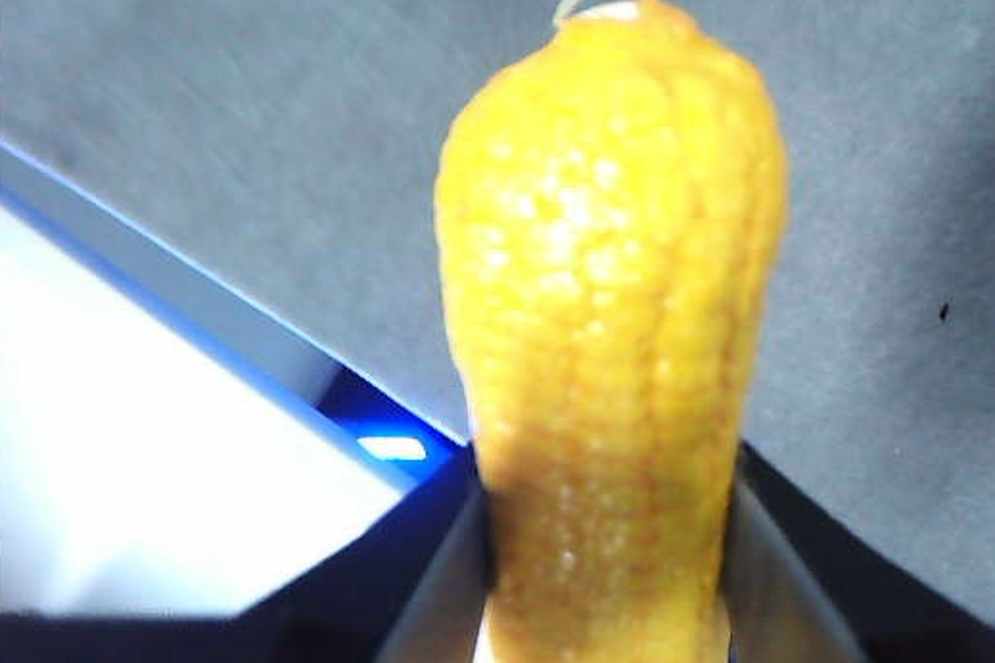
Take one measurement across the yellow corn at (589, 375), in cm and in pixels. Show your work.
True size ~ 3.5 cm
Opposite edges: (462, 375), (748, 375)
Size in the image = 748 - 462 = 286 px
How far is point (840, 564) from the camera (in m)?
0.09
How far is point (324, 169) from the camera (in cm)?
34.5
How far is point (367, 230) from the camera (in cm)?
34.0
